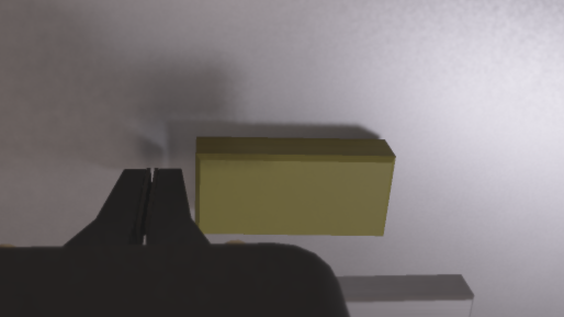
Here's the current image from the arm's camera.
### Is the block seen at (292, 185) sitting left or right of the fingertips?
From what I can see, right.

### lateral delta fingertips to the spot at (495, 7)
Approximately 77 mm right.

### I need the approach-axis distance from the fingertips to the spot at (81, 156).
I'd say 6 mm.

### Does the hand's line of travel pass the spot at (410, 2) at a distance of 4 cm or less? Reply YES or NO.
NO

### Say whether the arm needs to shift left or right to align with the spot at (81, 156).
Left!

